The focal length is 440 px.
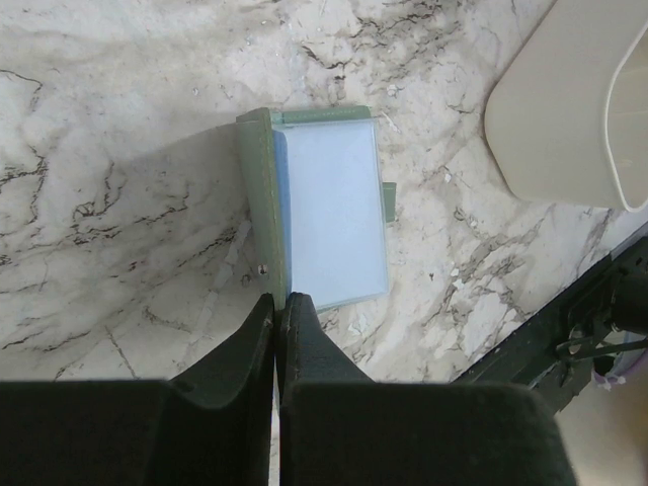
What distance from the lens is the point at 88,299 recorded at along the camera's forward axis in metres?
0.172

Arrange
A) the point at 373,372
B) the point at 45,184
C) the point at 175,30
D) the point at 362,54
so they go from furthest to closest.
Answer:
the point at 373,372 → the point at 362,54 → the point at 175,30 → the point at 45,184

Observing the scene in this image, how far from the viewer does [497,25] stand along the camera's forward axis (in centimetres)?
30.2

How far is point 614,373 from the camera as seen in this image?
510 mm

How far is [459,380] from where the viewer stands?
0.337 meters

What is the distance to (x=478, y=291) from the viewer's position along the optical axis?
33.5cm

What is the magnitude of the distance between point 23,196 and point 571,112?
0.912 feet

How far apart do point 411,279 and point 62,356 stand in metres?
0.201

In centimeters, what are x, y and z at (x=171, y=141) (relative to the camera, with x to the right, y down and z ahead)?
(-6.4, -4.3, 18.3)

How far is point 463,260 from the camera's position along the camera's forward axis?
31.7cm

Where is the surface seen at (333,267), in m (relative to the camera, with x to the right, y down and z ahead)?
(0.005, 0.012, 0.218)

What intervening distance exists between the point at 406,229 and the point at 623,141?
0.742 ft

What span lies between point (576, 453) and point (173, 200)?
1.710 feet

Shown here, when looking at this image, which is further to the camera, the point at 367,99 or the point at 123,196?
the point at 367,99

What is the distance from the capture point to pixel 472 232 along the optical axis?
0.319 meters

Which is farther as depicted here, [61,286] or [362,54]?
[362,54]

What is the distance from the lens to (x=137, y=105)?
0.566 ft

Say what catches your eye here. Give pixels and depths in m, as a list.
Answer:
- pale blue-white rectangle (332, 212): 0.211 m
